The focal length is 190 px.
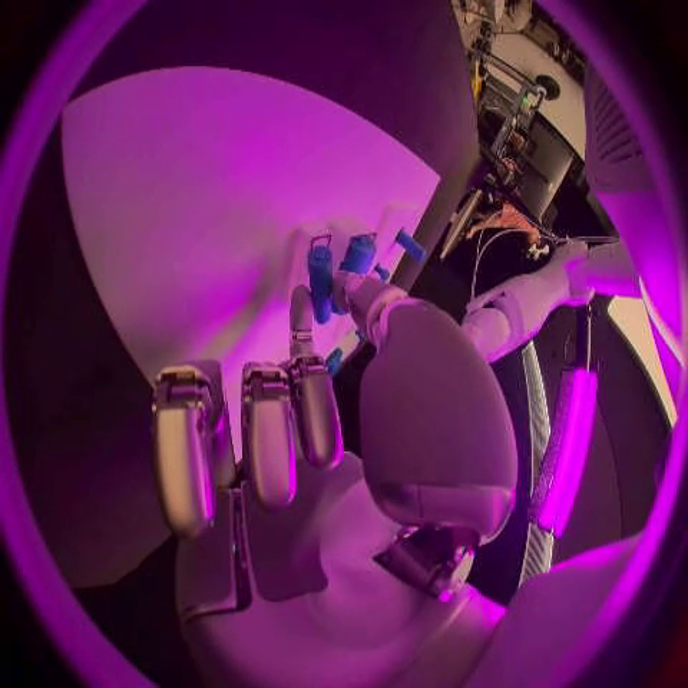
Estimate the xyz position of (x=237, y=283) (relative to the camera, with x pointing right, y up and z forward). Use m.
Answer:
(-0.060, 0.028, 0.102)

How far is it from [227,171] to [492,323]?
1.335 ft

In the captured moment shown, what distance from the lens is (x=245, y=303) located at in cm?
11.7

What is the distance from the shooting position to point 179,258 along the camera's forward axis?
0.065 meters

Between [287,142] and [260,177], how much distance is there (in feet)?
0.063

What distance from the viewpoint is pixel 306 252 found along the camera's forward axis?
12.0cm

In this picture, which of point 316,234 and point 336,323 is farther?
point 336,323

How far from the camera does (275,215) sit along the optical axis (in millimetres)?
96

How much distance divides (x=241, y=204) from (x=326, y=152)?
2.18 inches

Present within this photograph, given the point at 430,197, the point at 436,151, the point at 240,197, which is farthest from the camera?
the point at 430,197

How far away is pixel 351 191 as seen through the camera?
0.130 metres

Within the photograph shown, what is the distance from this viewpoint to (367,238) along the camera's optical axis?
0.485 feet

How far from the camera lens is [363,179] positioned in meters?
0.131

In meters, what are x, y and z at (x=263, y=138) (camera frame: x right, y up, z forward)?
(-0.034, 0.072, 0.063)

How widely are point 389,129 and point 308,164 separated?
0.080 metres

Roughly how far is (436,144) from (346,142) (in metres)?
0.176

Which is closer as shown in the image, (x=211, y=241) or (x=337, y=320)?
(x=211, y=241)

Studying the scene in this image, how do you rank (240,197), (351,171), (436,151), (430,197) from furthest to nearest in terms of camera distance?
1. (430,197)
2. (436,151)
3. (351,171)
4. (240,197)

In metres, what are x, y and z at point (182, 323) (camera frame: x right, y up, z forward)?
(-0.085, 0.008, 0.083)

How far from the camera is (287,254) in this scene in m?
0.122

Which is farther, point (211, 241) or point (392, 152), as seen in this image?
point (392, 152)

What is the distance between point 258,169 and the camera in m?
0.071

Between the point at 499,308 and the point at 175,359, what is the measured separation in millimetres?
472
